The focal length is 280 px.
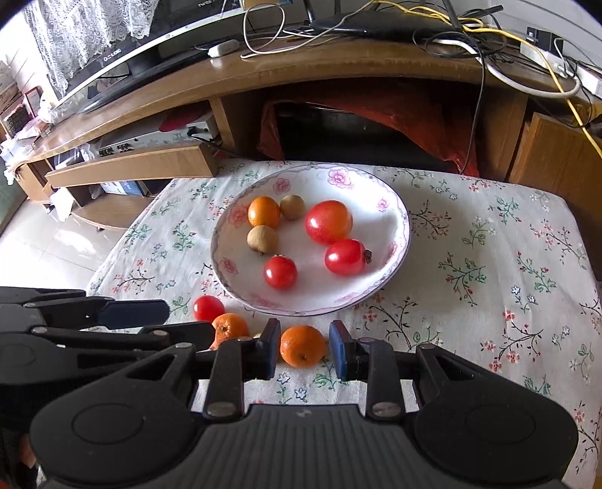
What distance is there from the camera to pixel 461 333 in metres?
0.194

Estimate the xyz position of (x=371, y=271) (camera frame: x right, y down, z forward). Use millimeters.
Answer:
(57, 8, 229)

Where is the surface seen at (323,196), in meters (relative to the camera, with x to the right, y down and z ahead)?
(0.022, -0.071, 0.302)

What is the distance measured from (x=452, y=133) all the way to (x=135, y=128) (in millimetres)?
584

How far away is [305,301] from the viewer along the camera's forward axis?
0.751 feet

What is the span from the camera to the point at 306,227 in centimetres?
25.3

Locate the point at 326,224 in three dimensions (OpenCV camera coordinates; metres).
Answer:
(0.020, -0.031, 0.235)

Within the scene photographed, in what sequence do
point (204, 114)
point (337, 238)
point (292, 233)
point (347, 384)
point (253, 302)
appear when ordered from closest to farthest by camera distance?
point (347, 384) → point (253, 302) → point (337, 238) → point (292, 233) → point (204, 114)

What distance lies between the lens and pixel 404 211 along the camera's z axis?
0.773 ft

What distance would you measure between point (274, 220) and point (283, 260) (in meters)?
0.058

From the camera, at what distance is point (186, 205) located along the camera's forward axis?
351 millimetres

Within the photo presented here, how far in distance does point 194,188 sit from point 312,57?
0.241m

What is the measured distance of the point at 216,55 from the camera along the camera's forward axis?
40.6cm

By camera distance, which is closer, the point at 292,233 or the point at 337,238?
the point at 337,238

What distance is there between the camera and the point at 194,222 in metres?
0.327

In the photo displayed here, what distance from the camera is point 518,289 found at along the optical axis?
198 mm

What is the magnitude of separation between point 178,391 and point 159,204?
1.201 ft

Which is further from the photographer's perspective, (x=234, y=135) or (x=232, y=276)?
(x=234, y=135)

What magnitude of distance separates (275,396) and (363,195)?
0.209 meters

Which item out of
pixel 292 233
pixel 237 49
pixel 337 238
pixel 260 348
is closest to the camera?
pixel 260 348

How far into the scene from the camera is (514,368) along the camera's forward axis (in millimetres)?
163

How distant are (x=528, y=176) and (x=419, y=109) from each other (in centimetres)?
18.8
